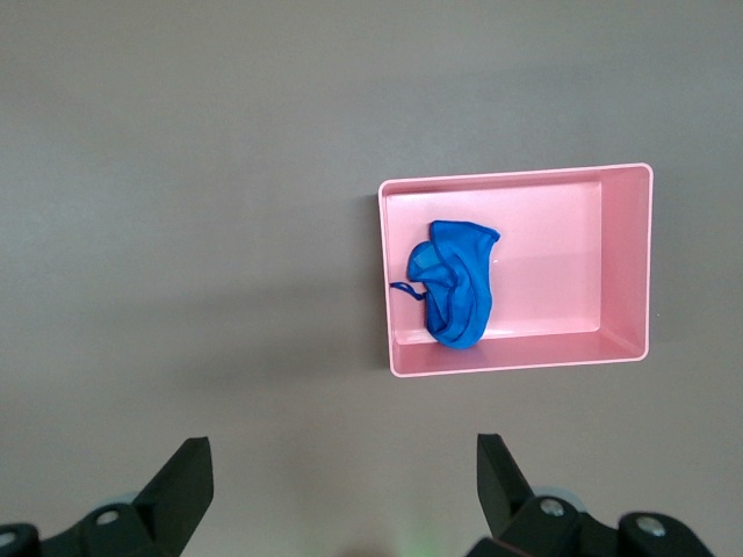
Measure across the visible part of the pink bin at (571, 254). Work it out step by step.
True size ≈ 33.5 cm
Edges: (386, 279), (649, 261)
Size in pixels = √((649 - 386)² + (279 - 261)²) = 264 px
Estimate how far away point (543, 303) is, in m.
0.65
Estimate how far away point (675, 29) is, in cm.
59.0
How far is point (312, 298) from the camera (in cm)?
65.1
